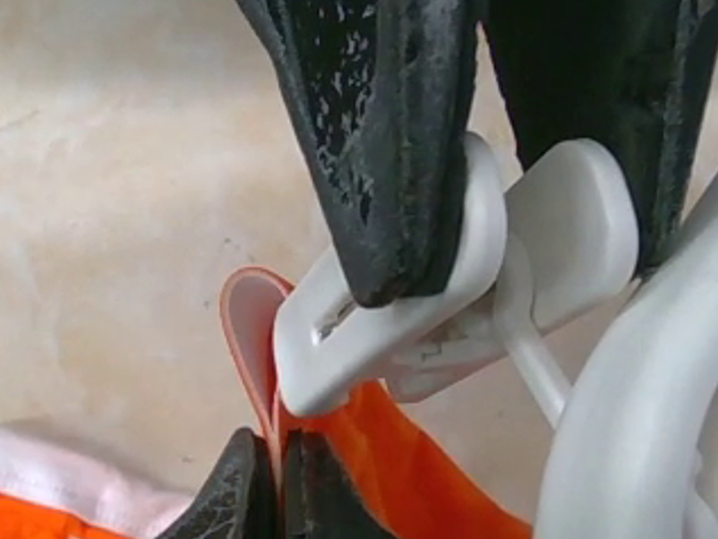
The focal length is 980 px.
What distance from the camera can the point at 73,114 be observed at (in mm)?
327

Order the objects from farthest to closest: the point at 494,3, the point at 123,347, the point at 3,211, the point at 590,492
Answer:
1. the point at 3,211
2. the point at 123,347
3. the point at 494,3
4. the point at 590,492

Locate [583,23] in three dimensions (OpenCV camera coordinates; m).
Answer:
(0.020, -0.022, 0.089)

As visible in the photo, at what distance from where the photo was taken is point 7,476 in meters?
0.259

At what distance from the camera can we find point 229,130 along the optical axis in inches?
12.69

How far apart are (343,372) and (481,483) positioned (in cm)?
17.6

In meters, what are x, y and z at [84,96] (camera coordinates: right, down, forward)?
(-0.093, -0.058, 0.329)

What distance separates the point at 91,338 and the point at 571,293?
0.745ft

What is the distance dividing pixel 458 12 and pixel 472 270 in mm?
21

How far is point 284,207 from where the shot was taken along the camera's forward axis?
1.017 ft

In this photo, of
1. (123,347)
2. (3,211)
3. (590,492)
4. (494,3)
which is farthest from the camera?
(3,211)

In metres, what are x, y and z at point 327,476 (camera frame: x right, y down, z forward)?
(-0.004, 0.026, 0.120)

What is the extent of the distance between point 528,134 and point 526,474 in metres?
0.188

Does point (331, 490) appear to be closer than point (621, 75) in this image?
No

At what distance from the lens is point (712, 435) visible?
87 millimetres

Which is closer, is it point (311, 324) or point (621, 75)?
point (621, 75)

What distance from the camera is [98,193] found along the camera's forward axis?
1.029 ft

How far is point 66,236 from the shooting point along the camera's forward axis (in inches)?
12.11

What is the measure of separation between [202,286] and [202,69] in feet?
0.264

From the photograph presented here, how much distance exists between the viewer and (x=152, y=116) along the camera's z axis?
32.5cm

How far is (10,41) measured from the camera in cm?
34.0

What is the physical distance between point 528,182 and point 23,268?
0.242 meters

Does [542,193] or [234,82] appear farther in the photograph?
[234,82]
